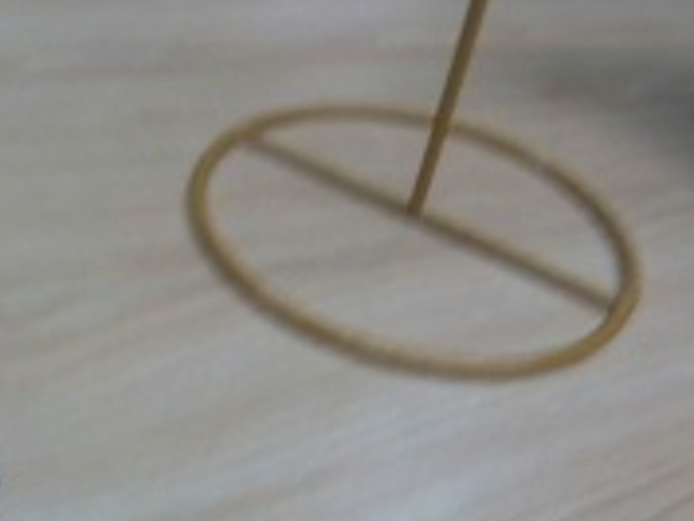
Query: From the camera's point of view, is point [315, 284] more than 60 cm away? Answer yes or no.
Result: No
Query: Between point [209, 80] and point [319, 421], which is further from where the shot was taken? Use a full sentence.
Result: Of the two, point [319, 421] and point [209, 80], the farther is point [209, 80].
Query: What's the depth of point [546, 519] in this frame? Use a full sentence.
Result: The distance between the lens and point [546, 519] is 21.4 cm.
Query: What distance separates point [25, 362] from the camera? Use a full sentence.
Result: Seen from the camera, point [25, 362] lies at a depth of 22.0 cm.
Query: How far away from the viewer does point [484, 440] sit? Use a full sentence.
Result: The scene depth at point [484, 440] is 23.1 cm.
